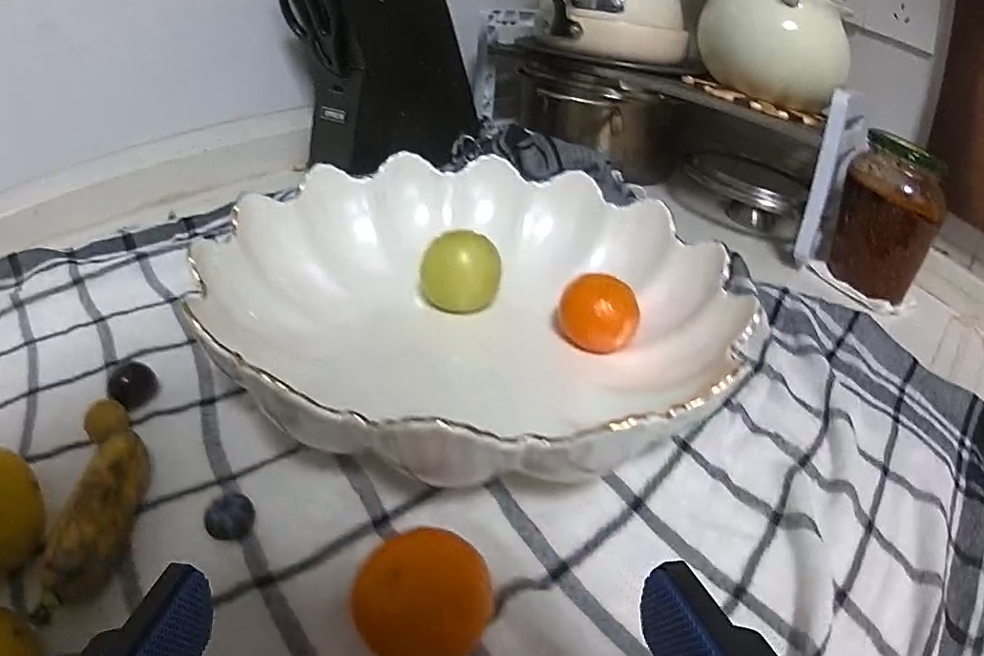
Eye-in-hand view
What depth does the camera see the green fruit at (x=462, y=264) at? -> The green fruit at (x=462, y=264) sits 32.3 cm from the camera.
Let's figure out how wide the green fruit at (x=462, y=264) is. -> The green fruit at (x=462, y=264) measures 4.6 cm across.
Find the depth of the white scalloped bowl at (x=308, y=308). -> Looking through the camera, the white scalloped bowl at (x=308, y=308) is about 33.6 cm away.
What's the depth to the orange at (x=419, y=602)? -> Seen from the camera, the orange at (x=419, y=602) lies at a depth of 17.0 cm.
